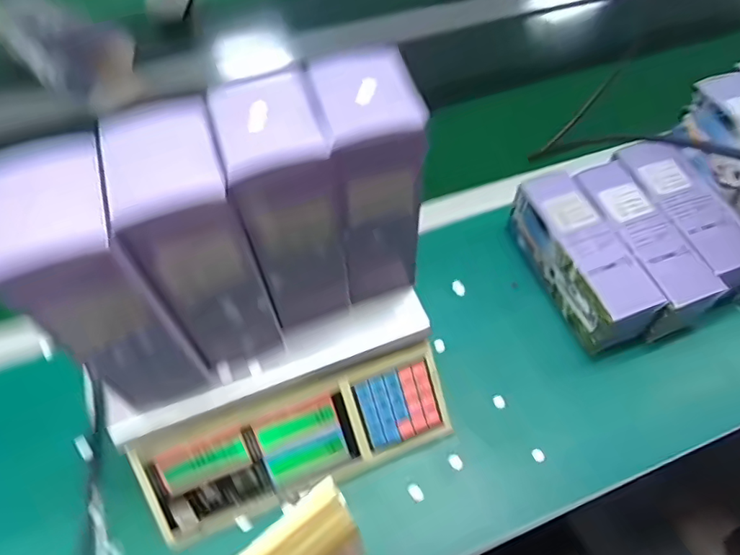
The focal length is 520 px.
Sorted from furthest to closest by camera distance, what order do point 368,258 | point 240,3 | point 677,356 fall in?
point 240,3 → point 677,356 → point 368,258

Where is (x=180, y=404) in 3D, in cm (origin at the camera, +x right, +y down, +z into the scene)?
(-15.8, 10.6, 44.7)

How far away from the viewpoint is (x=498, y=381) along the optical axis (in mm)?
564

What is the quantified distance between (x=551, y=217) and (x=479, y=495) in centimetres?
29.6

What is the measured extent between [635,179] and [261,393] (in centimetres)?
47.5

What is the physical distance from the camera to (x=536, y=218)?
57.2 cm

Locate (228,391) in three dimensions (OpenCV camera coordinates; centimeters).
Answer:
(-11.9, 9.7, 45.3)

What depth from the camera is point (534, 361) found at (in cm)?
57.4

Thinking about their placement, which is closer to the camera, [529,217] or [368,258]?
[368,258]

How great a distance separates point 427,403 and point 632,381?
0.245m

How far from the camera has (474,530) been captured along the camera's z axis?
0.479m

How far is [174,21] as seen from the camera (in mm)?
950

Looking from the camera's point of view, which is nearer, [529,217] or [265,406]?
[265,406]

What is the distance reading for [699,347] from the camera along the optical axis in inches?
22.31

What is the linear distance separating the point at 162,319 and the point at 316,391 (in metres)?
0.160

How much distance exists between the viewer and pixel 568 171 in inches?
23.41

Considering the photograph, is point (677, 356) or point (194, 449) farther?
point (677, 356)

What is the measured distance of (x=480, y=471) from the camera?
0.504m

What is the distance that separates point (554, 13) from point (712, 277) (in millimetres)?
1508

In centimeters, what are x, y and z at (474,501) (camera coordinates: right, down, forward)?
(9.9, 21.2, 48.9)

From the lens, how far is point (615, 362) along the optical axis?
22.10 inches

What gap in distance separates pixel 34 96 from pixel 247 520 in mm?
967

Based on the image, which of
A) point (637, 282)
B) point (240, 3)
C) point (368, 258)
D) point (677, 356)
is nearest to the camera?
point (368, 258)
